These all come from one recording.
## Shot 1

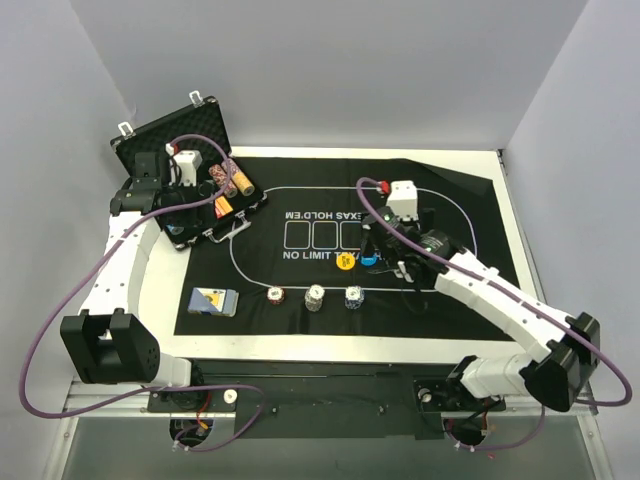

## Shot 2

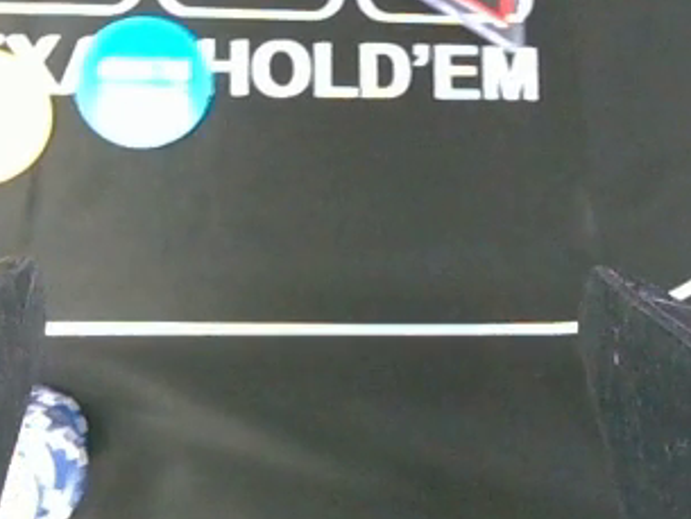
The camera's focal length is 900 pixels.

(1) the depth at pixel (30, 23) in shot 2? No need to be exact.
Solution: ~0.33 m
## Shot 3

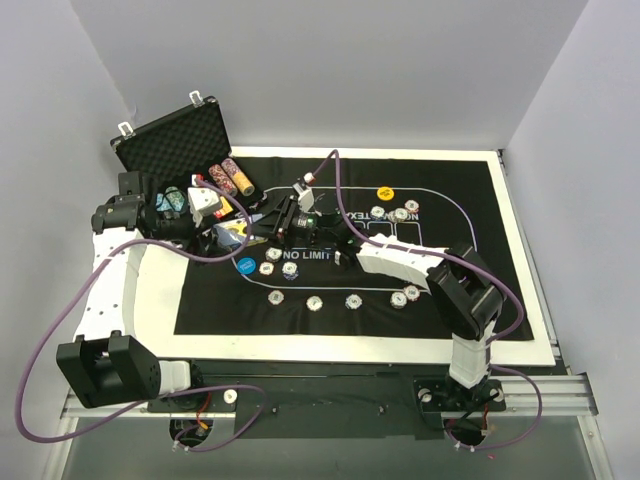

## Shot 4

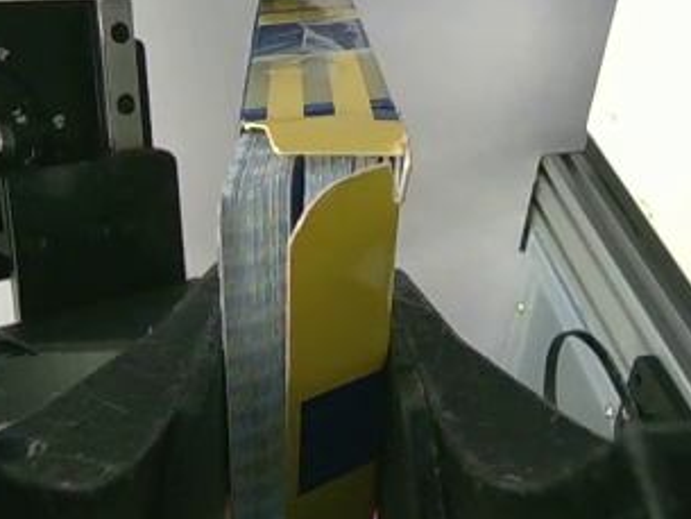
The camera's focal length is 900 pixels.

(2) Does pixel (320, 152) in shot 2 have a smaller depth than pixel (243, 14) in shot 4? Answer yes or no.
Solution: yes
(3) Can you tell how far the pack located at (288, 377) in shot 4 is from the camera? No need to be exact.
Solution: ~0.11 m
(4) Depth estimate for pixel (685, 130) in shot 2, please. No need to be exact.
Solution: ~0.37 m
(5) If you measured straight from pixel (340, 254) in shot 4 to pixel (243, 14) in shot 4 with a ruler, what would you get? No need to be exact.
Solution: ~0.49 m
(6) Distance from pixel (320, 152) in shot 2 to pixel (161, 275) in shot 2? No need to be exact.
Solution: ~0.08 m
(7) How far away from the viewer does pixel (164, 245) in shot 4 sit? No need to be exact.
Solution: ~0.26 m
